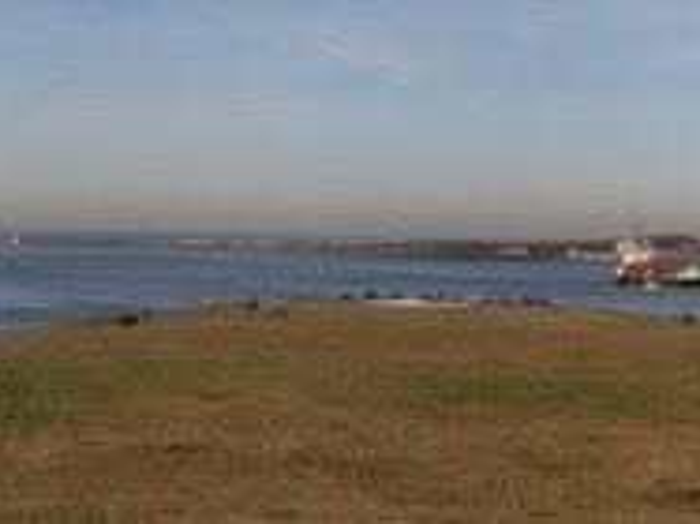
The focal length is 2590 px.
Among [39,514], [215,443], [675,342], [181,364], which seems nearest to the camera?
[39,514]

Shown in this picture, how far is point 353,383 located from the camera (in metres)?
33.1

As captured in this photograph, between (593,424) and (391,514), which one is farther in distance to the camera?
(593,424)

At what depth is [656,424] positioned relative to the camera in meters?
26.8

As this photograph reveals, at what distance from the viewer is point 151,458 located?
71.1 ft

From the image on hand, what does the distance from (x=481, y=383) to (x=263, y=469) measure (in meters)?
12.8

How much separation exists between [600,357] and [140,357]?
768 cm

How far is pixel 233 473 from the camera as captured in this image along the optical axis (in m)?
20.5

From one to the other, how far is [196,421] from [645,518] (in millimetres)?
8657

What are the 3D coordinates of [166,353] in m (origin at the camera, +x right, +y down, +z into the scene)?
(-2.88, 1.45, 41.35)

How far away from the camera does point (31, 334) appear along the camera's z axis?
165 feet

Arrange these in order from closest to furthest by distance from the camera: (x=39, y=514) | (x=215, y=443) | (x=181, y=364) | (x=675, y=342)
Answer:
(x=39, y=514) < (x=215, y=443) < (x=181, y=364) < (x=675, y=342)

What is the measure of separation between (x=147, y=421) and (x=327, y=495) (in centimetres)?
701

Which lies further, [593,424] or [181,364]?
[181,364]

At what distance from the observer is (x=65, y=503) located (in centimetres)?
1806

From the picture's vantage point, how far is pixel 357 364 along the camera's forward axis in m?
38.2

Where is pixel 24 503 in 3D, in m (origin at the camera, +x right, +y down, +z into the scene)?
(-2.23, 1.68, 17.97)

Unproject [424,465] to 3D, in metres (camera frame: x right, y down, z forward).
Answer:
(0.58, 1.66, 21.70)

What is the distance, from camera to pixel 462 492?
19.6 meters

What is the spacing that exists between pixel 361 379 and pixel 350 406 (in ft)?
17.2

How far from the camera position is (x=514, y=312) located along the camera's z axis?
78301 mm

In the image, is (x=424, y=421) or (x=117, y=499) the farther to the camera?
(x=424, y=421)

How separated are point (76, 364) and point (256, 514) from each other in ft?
64.3
